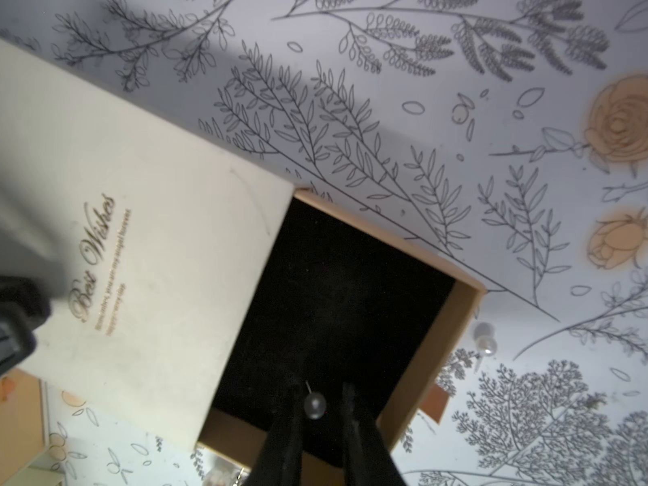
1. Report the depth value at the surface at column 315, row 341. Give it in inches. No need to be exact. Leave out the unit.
4
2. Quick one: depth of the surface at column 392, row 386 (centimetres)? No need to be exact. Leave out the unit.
11
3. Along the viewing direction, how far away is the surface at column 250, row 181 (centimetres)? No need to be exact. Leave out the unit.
8
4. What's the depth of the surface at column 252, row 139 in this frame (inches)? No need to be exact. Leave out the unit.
4
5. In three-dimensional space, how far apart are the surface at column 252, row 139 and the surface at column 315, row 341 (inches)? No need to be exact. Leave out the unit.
3
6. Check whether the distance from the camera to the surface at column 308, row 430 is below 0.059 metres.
no
